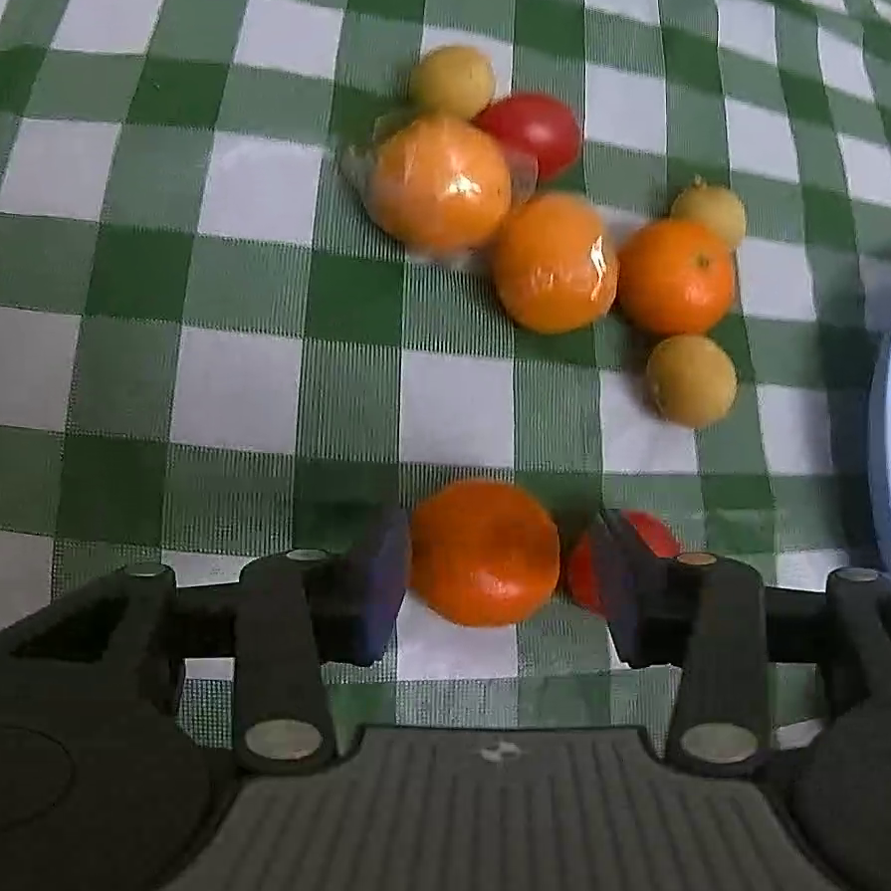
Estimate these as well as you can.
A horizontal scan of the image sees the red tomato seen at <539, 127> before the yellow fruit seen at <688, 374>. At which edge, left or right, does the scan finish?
Right
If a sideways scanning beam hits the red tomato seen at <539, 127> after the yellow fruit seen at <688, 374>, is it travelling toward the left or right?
Left
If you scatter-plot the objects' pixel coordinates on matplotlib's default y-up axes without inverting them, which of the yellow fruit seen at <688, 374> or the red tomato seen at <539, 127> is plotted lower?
The red tomato
